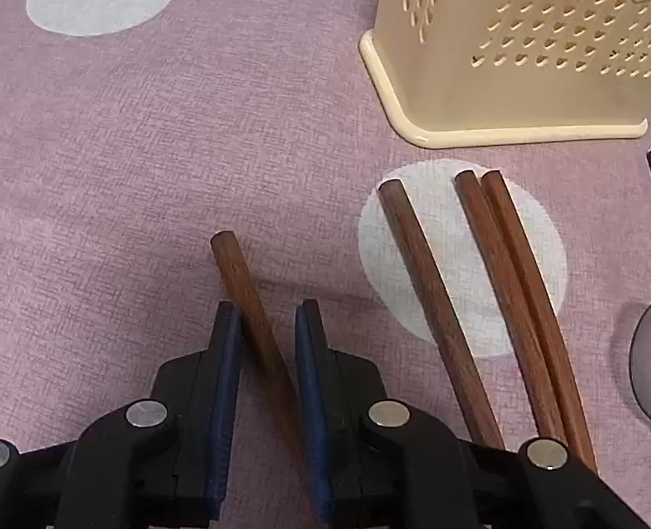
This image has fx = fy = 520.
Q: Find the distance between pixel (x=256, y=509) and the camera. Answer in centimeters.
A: 11.1 cm
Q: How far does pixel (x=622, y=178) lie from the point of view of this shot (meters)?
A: 0.182 m
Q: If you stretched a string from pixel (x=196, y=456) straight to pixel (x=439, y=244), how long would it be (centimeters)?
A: 10.3 cm
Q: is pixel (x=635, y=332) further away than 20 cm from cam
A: no
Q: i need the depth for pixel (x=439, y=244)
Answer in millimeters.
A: 153 mm
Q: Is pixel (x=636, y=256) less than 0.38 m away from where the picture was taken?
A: yes
